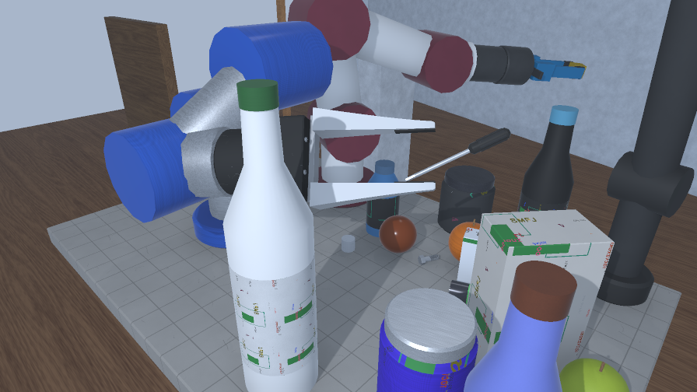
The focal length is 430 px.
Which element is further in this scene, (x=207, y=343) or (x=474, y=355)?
(x=207, y=343)

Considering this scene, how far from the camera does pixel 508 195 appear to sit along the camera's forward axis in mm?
2746

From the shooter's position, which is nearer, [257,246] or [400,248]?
[257,246]

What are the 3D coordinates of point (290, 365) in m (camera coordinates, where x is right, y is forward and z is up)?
(-0.054, 0.402, -0.157)

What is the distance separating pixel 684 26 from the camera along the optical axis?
40.7cm

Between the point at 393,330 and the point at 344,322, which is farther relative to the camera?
the point at 344,322

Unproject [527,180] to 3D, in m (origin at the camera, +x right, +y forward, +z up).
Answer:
(0.234, 0.567, 0.020)

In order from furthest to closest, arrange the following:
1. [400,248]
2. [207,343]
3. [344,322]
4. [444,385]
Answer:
[400,248] → [344,322] → [207,343] → [444,385]

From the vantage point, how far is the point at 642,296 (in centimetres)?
54.4

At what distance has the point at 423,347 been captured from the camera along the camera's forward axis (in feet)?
1.003

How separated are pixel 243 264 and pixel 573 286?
0.238 metres

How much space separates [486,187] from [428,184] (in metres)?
0.270

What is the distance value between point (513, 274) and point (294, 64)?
322 mm

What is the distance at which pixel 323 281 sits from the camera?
593 millimetres

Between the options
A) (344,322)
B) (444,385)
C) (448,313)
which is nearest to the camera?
(444,385)

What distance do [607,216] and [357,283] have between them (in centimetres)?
242.9

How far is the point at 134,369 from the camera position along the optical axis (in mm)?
1511

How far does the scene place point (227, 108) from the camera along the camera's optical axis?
48.2 cm

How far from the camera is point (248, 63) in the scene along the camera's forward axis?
0.476 meters

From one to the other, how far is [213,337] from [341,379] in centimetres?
15.8

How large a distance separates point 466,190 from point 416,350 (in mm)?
394

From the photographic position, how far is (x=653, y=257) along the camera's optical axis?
7.051ft

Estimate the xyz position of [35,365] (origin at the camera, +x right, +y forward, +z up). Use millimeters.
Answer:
(-1095, 1519, -594)
